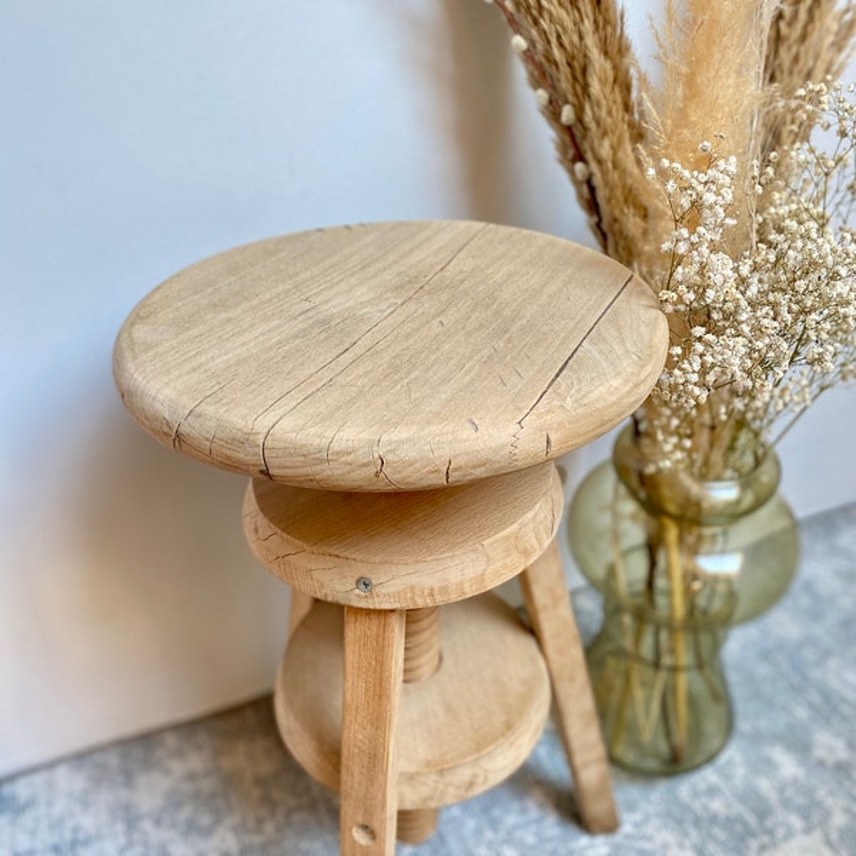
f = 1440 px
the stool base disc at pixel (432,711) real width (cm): 18.6
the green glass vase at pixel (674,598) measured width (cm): 14.7
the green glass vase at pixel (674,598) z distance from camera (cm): 109.5
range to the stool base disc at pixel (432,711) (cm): 97.8
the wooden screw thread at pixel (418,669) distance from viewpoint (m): 0.993
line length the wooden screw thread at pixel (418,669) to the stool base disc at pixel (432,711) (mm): 31
